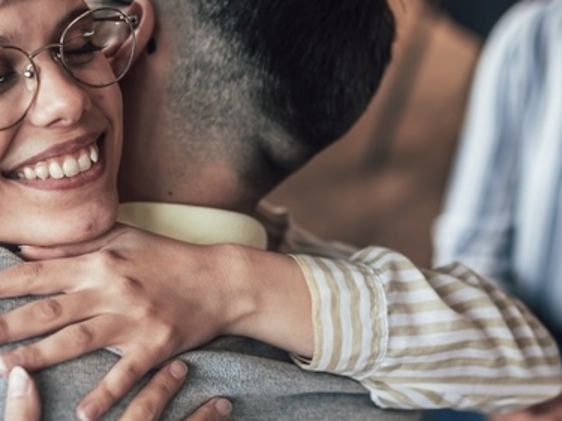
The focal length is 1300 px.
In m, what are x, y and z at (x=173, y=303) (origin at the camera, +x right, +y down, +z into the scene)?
(-0.09, 0.07, 1.04)

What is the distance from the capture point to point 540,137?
2170 millimetres

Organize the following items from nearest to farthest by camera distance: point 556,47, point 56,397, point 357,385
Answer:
point 56,397 < point 357,385 < point 556,47

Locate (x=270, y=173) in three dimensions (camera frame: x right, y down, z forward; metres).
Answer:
(-0.01, -0.04, 1.25)

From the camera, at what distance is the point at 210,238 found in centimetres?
121

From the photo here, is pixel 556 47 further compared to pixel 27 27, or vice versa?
pixel 556 47

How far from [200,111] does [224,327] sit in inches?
8.5

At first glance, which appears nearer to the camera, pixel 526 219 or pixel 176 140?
pixel 176 140

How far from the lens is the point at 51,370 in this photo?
3.14 ft

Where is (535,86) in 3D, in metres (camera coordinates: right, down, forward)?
(0.42, -0.21, 2.17)

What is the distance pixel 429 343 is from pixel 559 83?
1079 mm

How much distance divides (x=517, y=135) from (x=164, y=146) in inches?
43.9

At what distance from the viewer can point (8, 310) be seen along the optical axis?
96 cm

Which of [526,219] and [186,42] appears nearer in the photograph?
[186,42]

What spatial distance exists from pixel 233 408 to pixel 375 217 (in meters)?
2.90

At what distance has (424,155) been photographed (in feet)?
14.5

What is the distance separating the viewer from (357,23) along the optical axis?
1238 mm

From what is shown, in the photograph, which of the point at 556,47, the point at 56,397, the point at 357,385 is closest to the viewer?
the point at 56,397

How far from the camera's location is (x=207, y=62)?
1.18 m

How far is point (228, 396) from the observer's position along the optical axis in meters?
1.03

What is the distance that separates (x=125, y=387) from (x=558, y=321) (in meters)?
1.38

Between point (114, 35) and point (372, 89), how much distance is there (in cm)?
28

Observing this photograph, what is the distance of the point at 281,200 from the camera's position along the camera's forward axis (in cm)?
390
